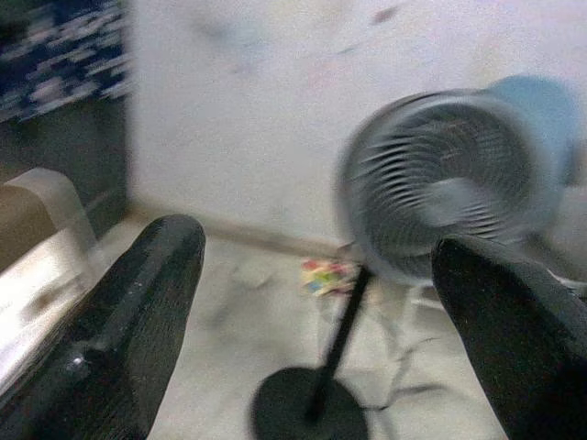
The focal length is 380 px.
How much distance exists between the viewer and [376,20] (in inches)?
40.85

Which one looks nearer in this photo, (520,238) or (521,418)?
(521,418)

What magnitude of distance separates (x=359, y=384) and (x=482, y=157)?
28.44 inches

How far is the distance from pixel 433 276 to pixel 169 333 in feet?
0.231

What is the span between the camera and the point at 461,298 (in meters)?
0.089

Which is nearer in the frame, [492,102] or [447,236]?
[447,236]

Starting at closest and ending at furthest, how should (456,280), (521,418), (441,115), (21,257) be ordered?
(521,418) < (456,280) < (21,257) < (441,115)

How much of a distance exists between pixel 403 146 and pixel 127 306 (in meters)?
0.420

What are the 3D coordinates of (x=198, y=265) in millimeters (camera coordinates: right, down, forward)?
(-25, 11, 97)

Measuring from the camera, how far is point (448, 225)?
0.472 m

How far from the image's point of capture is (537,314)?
64 millimetres

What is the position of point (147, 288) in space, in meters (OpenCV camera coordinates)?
(-0.025, 0.012, 0.065)

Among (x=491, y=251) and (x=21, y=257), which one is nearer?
(x=491, y=251)

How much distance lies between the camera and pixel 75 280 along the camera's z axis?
270 millimetres

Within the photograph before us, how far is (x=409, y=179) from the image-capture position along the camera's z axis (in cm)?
45.4

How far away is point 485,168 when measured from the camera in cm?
45.6

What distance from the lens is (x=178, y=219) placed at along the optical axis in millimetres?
91

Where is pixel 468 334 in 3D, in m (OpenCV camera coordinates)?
(0.041, 0.026, 0.086)

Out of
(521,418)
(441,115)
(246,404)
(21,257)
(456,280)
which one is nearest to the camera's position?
(521,418)

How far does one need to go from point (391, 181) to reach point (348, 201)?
0.057 meters

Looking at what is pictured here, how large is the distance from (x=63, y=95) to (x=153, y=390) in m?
0.969

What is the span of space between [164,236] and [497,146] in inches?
18.44

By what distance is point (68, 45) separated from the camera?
2.722 feet
